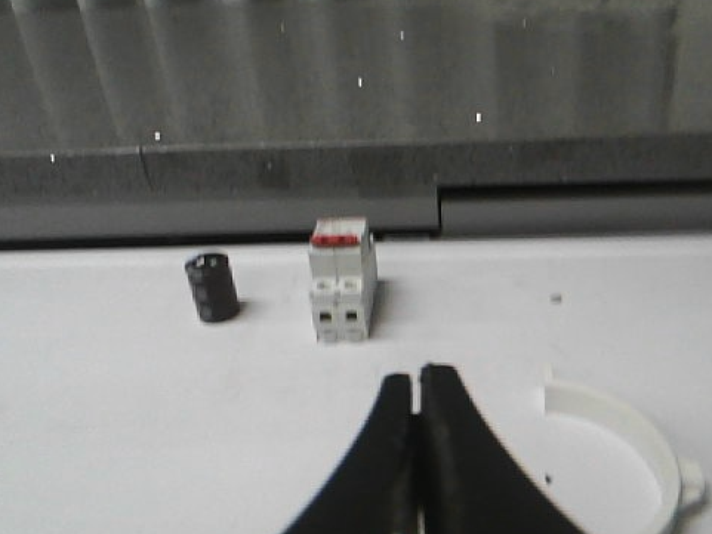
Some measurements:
**Grasp planning: width of the small dark cylinder at x=207, y=269? I need it in cm.**
3 centimetres

**Next: overall length of the small dark cylinder at x=207, y=269. I need it in cm.**
5 centimetres

**Estimate the camera's range to the small dark cylinder at x=207, y=269. I need it in cm.**
50 centimetres

